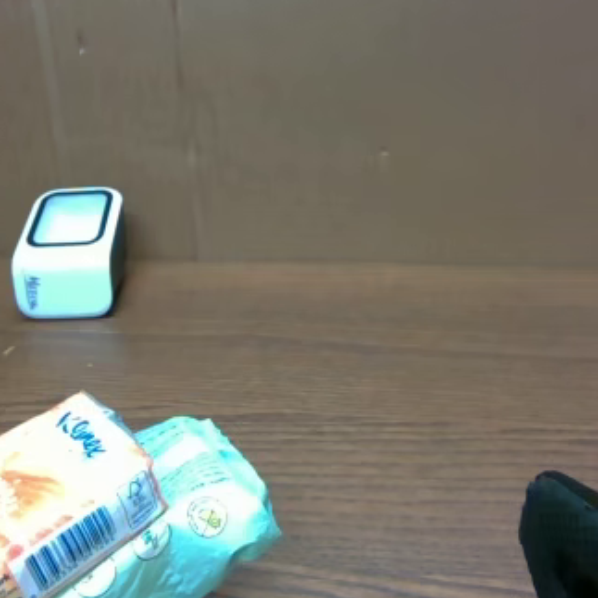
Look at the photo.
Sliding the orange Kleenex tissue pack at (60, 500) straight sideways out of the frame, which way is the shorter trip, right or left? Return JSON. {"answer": "left"}
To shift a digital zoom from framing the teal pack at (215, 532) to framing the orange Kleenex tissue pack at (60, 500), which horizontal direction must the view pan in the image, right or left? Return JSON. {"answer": "left"}
